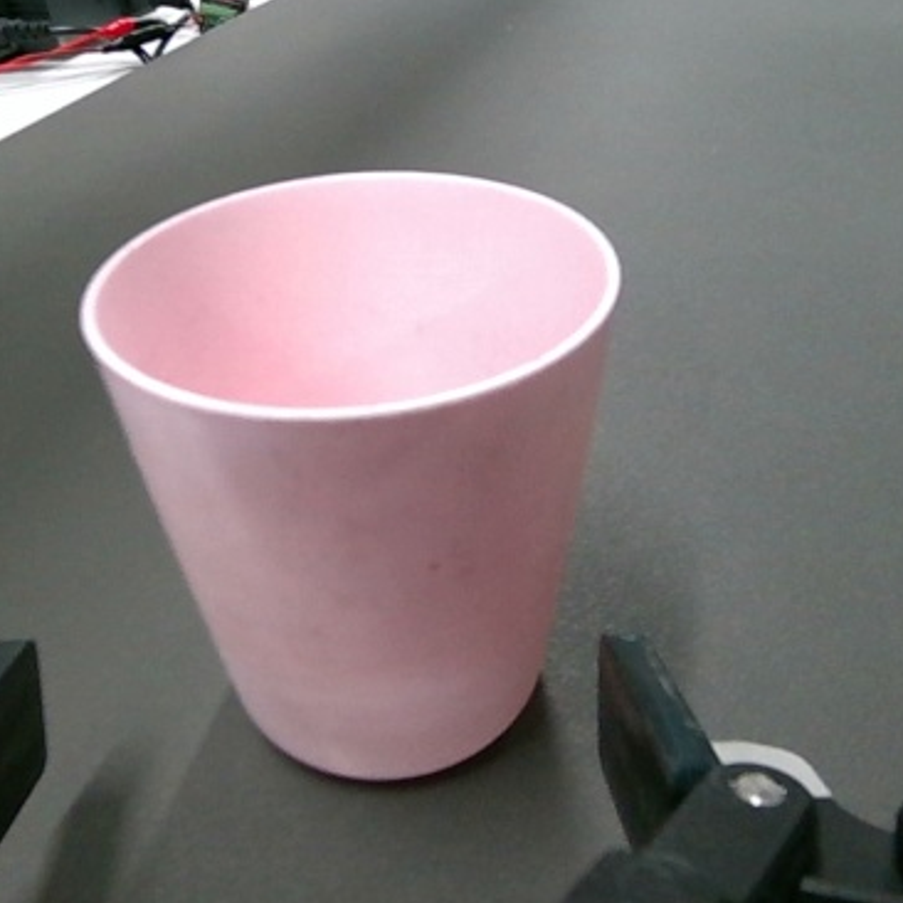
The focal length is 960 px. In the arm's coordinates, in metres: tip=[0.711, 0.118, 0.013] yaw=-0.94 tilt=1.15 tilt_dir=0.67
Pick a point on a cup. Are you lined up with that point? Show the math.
Cup: pixel (358, 455)
Going straight down, the gripper lands at: (330, 729)
Error right in the picture ≈ 0.013 m
Error up in the picture ≈ -0.022 m (as if seen from straight overhead; perspective puts the point's pixel above the landing spot)
Picture right, in the arm's axes = (cos(yaw), sin(yaw)) = (cos(-0.94), sin(-0.94)) = (0.590, -0.808)
Picture up, in the arm's axes = (-sin(yaw), cos(yaw)) = (0.808, 0.590)
Move = error right × picture right + error up × picture up = 0.013 × (0.590, -0.808) + (-0.022) × (0.808, 0.590) = (-0.010, -0.023) m
Goal = tip + move = (0.711, 0.118) + (-0.010, -0.023) = (0.701, 0.095) m
Length of the move = √((-0.010)² + (-0.023)²) = 0.025 m
Lined up (within 0.02 m)? 0.025 ≥ 0.02, so no
